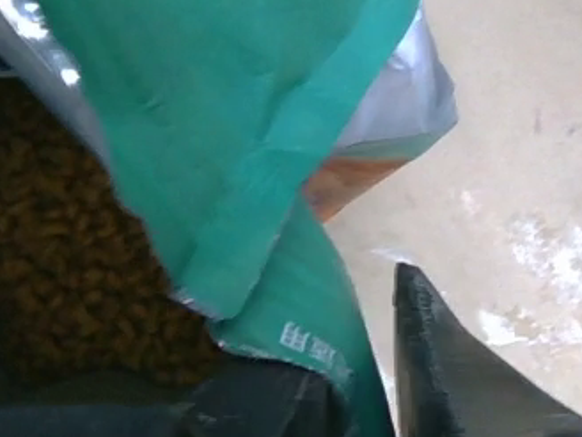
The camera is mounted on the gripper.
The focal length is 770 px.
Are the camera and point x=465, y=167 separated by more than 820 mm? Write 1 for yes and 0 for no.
0
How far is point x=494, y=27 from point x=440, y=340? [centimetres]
about 34.3 cm
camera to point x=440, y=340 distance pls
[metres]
about 0.103 m
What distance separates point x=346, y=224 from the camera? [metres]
about 0.428 m
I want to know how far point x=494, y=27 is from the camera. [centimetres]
about 41.0 cm
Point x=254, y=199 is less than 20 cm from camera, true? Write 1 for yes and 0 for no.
1
